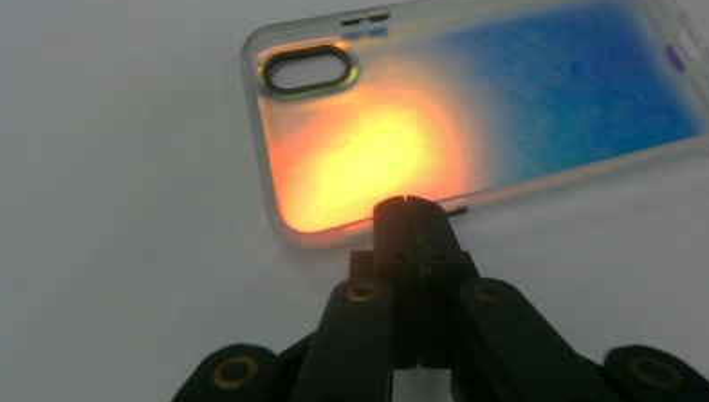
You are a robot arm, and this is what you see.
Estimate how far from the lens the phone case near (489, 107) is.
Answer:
Roughly 112 mm.
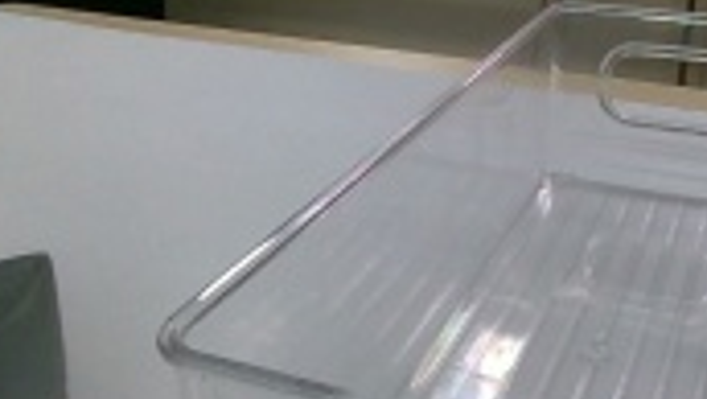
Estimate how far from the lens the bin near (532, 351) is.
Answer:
Roughly 261 mm.
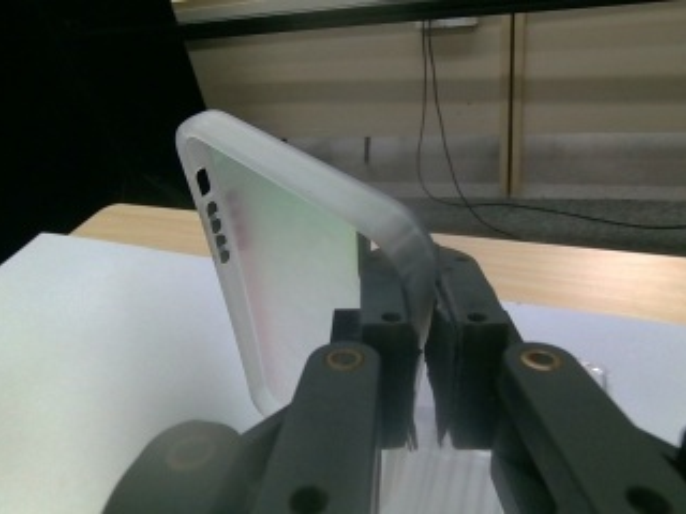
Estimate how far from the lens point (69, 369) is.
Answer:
Roughly 423 mm.
